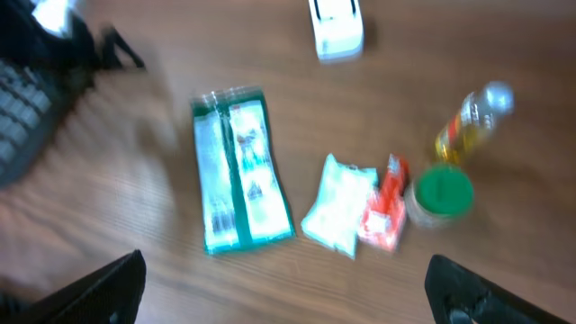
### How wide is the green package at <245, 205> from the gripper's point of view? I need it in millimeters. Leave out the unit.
128

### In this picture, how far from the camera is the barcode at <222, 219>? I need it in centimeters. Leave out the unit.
46.2

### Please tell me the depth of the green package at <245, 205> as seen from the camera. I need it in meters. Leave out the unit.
0.466

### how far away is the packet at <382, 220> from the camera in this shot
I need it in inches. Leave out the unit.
17.2

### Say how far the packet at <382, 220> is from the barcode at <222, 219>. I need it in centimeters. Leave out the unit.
24.7

